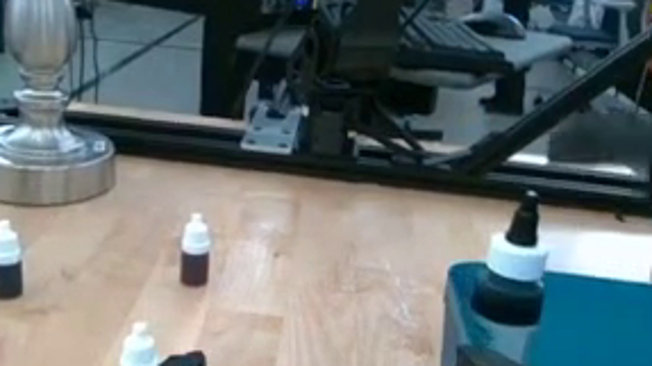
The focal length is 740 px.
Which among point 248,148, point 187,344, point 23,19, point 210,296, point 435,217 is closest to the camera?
point 187,344

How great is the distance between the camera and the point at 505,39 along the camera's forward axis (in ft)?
4.233

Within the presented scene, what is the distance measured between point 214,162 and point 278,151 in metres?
0.064

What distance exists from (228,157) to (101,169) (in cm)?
14.7

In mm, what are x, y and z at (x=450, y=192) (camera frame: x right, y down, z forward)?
(118, 10, 724)

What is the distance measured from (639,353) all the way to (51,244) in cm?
39.1

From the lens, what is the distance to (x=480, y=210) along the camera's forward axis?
693 millimetres

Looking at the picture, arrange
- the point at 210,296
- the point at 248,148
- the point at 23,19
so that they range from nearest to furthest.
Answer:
the point at 210,296 < the point at 23,19 < the point at 248,148

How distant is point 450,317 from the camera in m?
0.389

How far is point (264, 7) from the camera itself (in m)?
1.082

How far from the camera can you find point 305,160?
0.727m

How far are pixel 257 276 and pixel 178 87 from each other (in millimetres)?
3261

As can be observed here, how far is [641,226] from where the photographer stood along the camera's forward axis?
70.5cm

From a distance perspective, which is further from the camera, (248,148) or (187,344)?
(248,148)

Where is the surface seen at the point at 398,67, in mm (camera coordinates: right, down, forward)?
(89, -145, 959)

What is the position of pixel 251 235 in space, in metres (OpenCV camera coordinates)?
(-0.060, 0.042, 0.577)

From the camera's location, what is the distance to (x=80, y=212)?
581mm

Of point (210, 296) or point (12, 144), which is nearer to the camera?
point (210, 296)

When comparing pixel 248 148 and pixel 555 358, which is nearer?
pixel 555 358

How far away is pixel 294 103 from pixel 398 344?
0.422 m

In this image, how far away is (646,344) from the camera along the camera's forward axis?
1.362 feet

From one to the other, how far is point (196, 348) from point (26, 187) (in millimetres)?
251

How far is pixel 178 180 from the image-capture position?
0.676m
